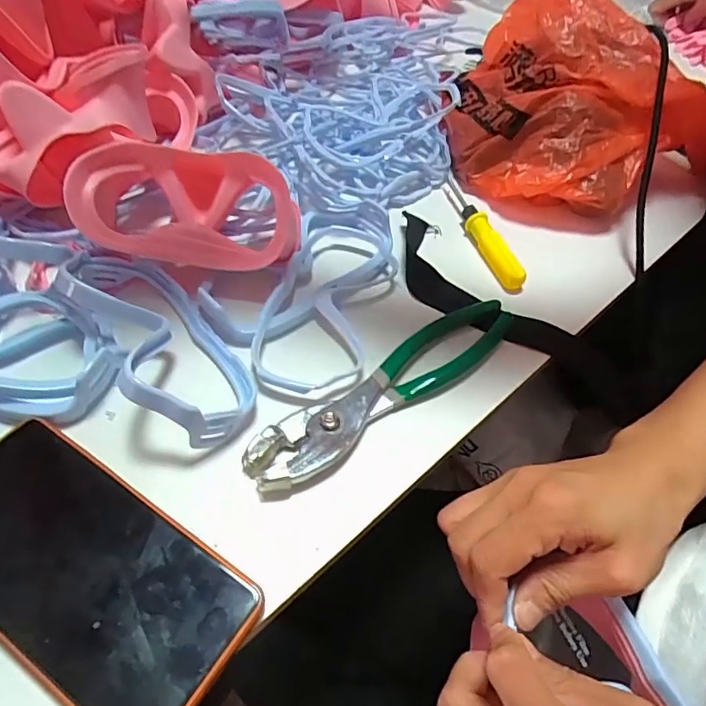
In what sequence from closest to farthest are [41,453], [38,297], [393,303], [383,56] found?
[41,453] → [38,297] → [393,303] → [383,56]

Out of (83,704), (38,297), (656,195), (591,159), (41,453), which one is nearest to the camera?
(83,704)

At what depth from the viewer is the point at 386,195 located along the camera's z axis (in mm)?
421

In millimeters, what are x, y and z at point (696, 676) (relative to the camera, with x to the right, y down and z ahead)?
(182, 172, 274)

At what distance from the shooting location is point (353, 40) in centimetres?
53.4

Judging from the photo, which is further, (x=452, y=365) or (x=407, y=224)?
(x=407, y=224)

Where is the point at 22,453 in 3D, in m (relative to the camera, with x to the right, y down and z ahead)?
(-0.170, 0.052, 0.265)

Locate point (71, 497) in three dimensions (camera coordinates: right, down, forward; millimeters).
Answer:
(-139, 71, 254)

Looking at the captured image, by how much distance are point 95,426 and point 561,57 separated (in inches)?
17.64

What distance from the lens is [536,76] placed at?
17.19 inches

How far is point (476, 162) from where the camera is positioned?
0.443 meters

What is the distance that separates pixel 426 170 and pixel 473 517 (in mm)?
302

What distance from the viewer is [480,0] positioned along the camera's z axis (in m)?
0.787

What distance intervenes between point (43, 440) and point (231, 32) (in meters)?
0.411

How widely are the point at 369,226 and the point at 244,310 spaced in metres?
0.122

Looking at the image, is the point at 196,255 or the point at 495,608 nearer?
the point at 495,608

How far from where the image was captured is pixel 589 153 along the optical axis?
40.5cm

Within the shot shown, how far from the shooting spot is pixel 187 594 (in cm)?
23.1

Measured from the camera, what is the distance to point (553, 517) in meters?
0.234

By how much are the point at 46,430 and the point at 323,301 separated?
17.5 cm

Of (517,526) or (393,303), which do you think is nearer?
(517,526)

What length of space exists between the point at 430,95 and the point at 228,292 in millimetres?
272

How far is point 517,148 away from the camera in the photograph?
42.7 centimetres
